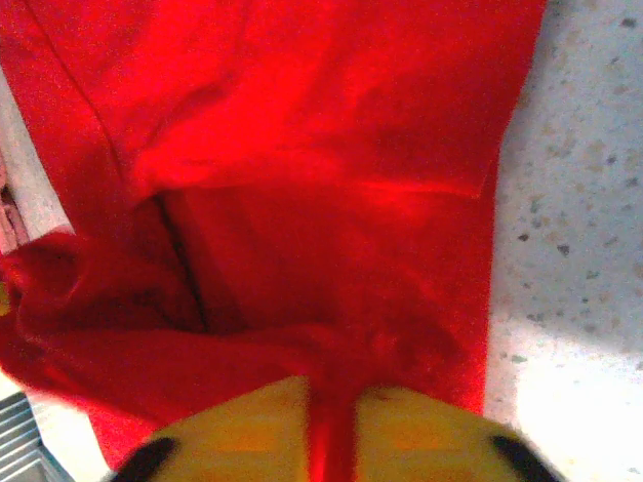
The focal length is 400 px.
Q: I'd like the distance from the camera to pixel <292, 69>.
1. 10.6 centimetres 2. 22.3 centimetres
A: 1
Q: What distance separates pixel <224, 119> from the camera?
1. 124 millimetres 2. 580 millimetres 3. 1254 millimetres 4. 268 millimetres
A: 1
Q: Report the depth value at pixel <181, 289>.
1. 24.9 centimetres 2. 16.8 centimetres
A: 2
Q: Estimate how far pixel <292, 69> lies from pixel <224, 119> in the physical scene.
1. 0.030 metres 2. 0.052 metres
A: 1
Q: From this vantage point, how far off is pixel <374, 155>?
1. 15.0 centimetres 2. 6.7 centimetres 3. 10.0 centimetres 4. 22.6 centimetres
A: 3
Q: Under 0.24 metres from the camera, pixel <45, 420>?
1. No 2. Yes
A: 1
